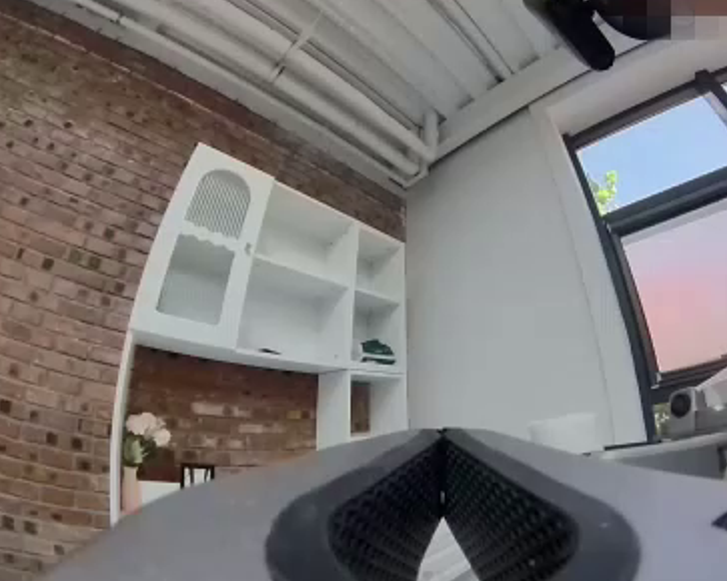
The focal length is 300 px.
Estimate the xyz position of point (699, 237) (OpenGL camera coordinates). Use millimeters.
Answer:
(1566, 242, -857)

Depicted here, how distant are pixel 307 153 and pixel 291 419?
1.465 m

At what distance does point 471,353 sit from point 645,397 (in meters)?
0.825

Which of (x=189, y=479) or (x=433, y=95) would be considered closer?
(x=189, y=479)

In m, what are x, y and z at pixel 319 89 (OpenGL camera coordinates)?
(-0.296, 1.118, -1.536)

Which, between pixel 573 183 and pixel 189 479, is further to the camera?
pixel 573 183

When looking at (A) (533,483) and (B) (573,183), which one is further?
(B) (573,183)

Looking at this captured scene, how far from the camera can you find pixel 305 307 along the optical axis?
4.622 feet

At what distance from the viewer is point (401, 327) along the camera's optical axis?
140.5 centimetres

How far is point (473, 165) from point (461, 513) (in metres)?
2.005

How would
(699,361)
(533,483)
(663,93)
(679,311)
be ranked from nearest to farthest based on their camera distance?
1. (533,483)
2. (699,361)
3. (679,311)
4. (663,93)

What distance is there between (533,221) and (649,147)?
873 millimetres

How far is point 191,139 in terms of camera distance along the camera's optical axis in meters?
1.341

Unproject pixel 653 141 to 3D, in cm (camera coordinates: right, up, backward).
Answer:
(156.9, 84.9, -106.3)

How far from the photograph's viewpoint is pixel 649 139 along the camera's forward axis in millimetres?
1082

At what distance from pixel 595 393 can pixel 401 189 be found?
1865 mm

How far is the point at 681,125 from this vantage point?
92.6 cm

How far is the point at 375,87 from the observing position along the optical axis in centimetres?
175.2

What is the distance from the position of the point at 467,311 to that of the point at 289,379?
36.31 inches

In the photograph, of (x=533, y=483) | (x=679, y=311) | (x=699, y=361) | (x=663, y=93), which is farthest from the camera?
(x=663, y=93)

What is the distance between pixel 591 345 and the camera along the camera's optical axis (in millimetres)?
967

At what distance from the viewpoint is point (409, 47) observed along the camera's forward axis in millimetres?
1479

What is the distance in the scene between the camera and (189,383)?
3.624 ft
